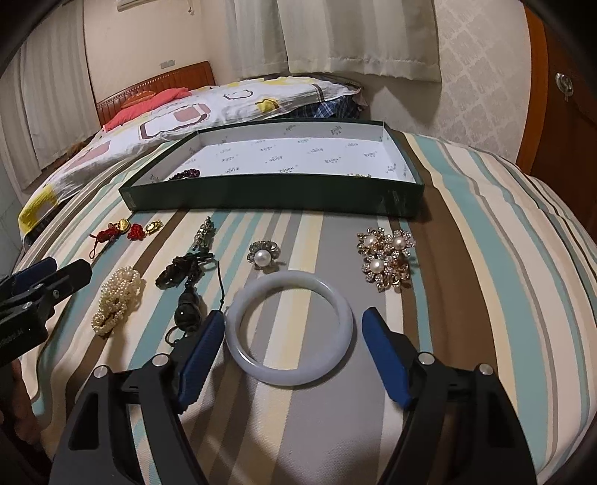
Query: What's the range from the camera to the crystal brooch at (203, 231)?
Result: 0.178 m
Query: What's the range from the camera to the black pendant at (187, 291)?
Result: 0.135 m
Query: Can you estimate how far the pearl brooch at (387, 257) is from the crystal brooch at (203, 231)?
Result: 0.141 m
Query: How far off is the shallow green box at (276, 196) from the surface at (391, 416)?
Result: 0.179 m
